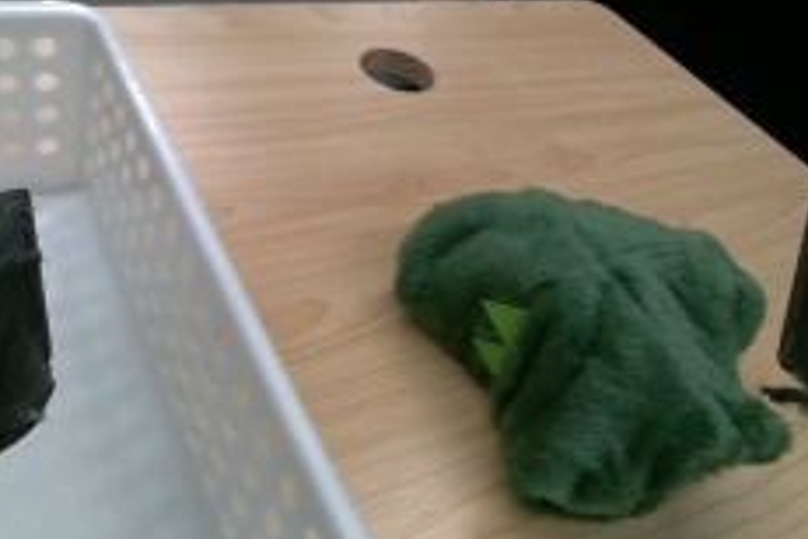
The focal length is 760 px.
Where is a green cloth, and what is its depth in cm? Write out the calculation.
Position in the image: (589, 302)
Edge pixels: (537, 191), (663, 495)
Apparent size = sqrt((663 - 537)^2 + (495 - 191)^2) = 329 px
True size: about 12.1 cm
Distance = focal length * true size / apparent size = 760 * 12.1 / 329 = 28.0 cm
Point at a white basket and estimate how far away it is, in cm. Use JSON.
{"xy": [162, 512], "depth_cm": 23.7}
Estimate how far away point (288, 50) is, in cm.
47.0
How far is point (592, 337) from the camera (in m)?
0.257
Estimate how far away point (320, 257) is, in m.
0.341
